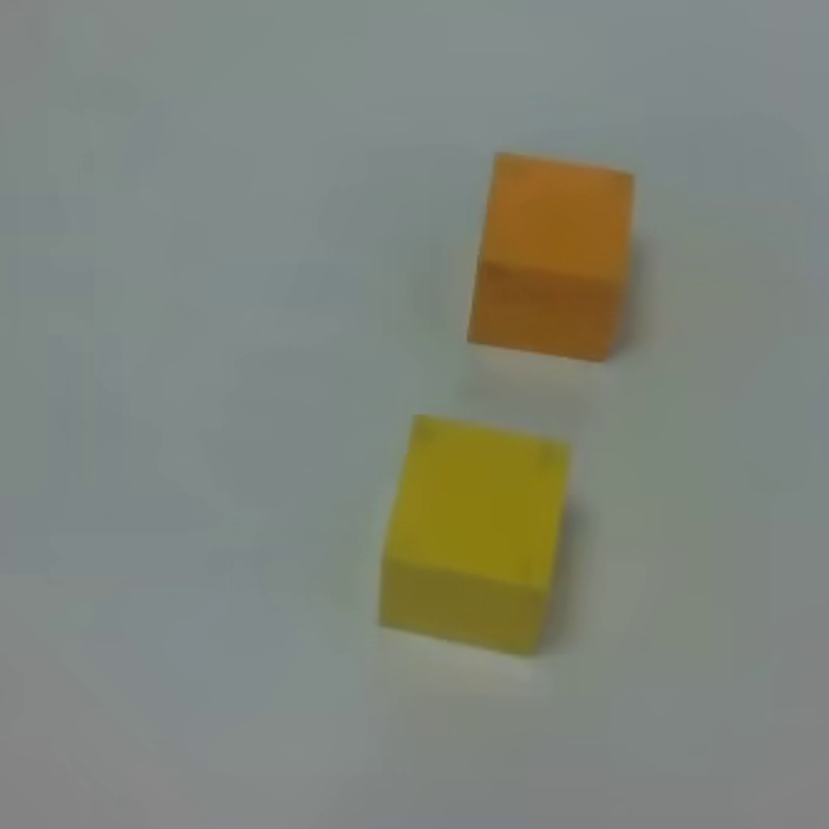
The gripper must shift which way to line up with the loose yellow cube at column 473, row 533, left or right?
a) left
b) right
b)
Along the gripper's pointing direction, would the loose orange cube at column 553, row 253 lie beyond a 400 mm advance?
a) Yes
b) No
b)
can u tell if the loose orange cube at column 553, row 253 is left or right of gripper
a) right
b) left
a)
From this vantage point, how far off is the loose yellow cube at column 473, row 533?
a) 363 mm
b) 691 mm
a)
